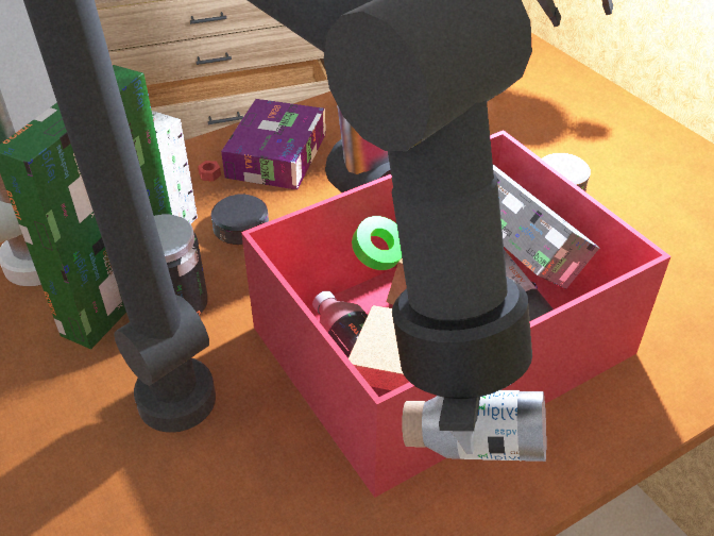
What distance is there between the can at (237, 217) and the spot at pixel (181, 402)?
Answer: ~13.4 in
What's the spatial distance between the spot at pixel (252, 24) and the bottle at (494, 433)?
Answer: ~85.1 in
Report the depth value at the bottle at (494, 433).
Answer: ~20.4 in
